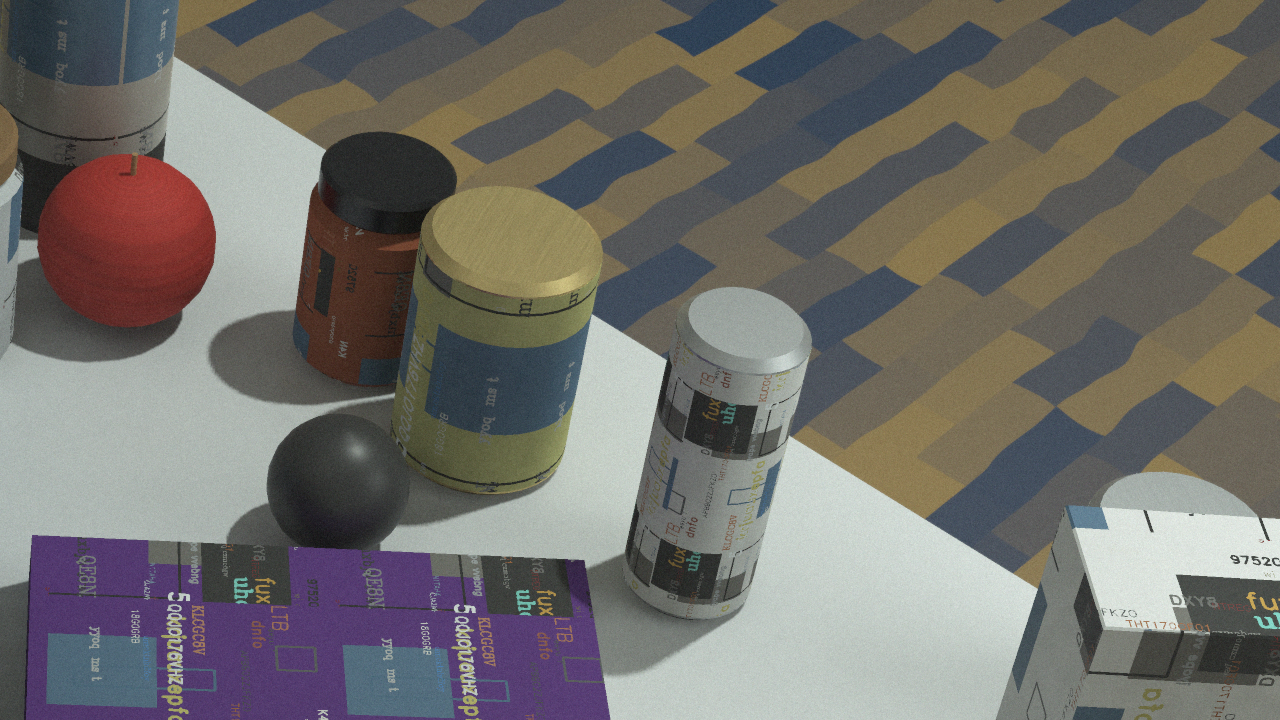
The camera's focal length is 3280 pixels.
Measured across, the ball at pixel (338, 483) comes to 6 centimeters.
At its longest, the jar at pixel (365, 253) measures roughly 11 centimeters.
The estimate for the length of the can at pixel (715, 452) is 14 centimeters.
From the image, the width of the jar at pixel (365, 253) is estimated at 5 centimeters.
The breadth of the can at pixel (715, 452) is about 5 centimeters.
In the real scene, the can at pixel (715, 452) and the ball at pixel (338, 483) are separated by 15 centimeters, point to point.
